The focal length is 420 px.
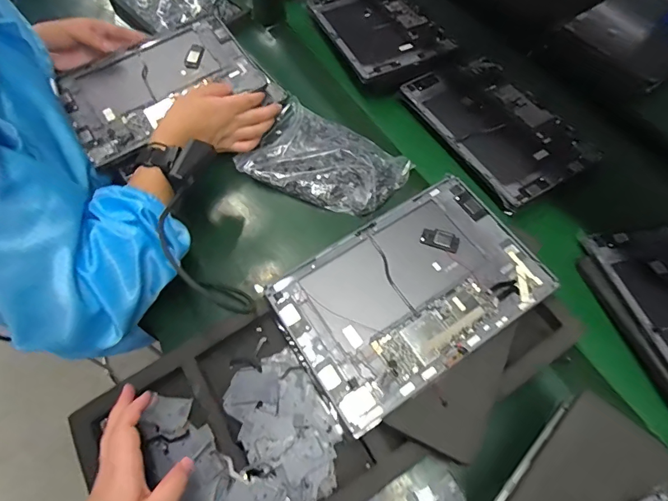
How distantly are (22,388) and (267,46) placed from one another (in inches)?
44.93

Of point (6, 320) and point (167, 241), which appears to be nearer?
point (6, 320)

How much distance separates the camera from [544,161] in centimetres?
55.0

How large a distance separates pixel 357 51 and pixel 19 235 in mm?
501

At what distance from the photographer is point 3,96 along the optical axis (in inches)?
15.35

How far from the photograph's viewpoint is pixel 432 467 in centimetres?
40.8

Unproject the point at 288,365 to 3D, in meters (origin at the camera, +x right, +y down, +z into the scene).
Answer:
(-0.047, 0.118, 0.429)

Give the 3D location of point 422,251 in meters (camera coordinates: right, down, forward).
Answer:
(0.094, 0.001, 0.443)

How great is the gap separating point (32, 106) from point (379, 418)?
0.463m

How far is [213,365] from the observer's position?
43.8 centimetres

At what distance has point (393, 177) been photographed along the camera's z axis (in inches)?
21.57

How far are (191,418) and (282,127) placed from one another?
0.401 metres

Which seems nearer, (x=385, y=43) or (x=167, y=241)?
(x=167, y=241)

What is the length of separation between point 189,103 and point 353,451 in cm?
43.2

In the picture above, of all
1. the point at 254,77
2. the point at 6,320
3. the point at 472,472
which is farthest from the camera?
the point at 254,77

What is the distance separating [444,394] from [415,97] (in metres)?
0.421

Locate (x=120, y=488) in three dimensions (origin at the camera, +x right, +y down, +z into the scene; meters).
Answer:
(-0.164, 0.183, 0.320)

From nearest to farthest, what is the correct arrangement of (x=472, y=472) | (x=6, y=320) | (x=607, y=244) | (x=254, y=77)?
(x=6, y=320) → (x=472, y=472) → (x=607, y=244) → (x=254, y=77)

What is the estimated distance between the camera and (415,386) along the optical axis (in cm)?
38.2

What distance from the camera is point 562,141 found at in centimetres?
56.2

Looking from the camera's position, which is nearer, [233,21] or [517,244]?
[517,244]

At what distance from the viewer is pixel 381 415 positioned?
371mm

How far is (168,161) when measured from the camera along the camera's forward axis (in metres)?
0.460
